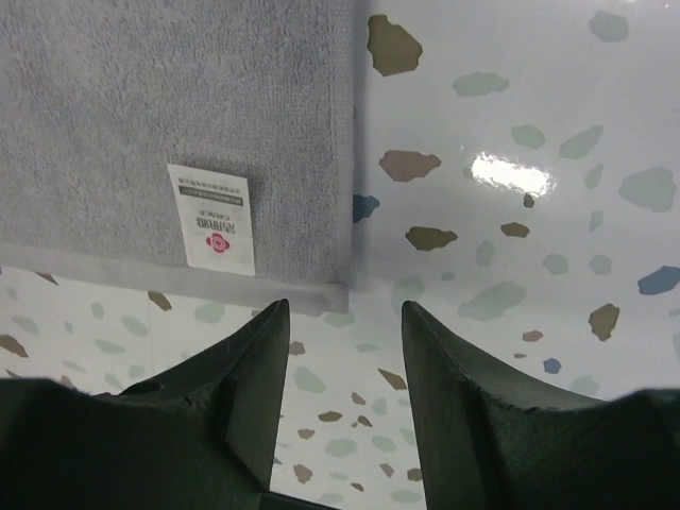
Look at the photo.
**As seen in the photo, which lies farther from the camera: pixel (354, 376) or pixel (486, 139)? Reply in plain English.**
Pixel (354, 376).

**As seen in the photo, which lies farther from the camera: pixel (204, 83) or pixel (519, 24)? Reply in plain English.**
Pixel (204, 83).

**As seen in the photo, which lies farther from the camera: pixel (359, 250) or pixel (527, 149)? Reply in plain English.**
Pixel (359, 250).

**What depth does the camera see pixel (391, 247) at? Reply in plain English.**
17 centimeters or so.

